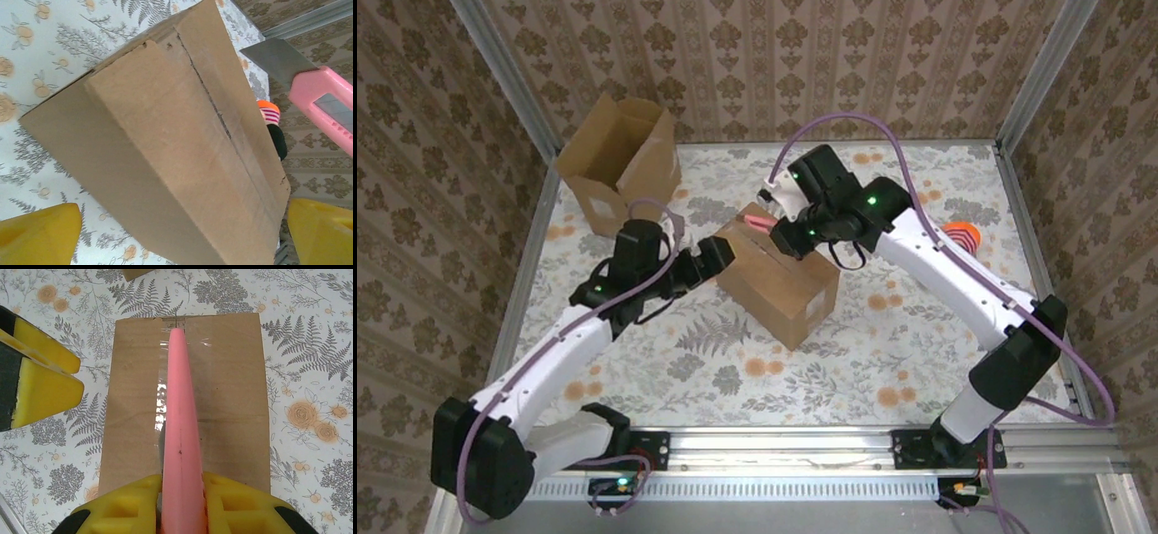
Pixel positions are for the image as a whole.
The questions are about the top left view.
With the gripper as reference, the blade at (275,58) sits to the right.
The depth of the blade at (275,58) is 11cm.
To bring the jaws onto the blade at (275,58) vertically in the wrist view, the gripper should travel 6cm up.
